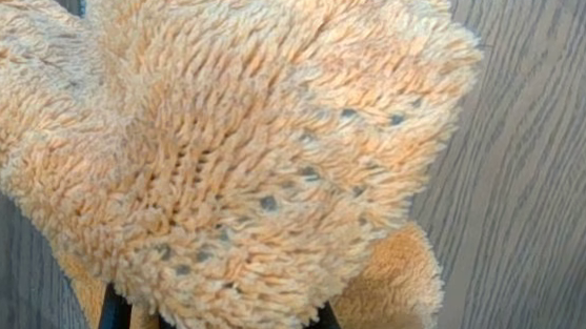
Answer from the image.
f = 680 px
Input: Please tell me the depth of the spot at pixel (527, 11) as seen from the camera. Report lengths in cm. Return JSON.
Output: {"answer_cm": 41.9}
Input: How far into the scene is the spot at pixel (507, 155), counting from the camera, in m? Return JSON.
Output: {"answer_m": 0.448}
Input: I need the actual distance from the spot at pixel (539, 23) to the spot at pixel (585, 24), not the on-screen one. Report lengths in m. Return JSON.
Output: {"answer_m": 0.026}
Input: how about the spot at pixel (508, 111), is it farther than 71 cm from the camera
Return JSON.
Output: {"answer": false}
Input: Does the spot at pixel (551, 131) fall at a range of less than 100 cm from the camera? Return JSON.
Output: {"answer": true}
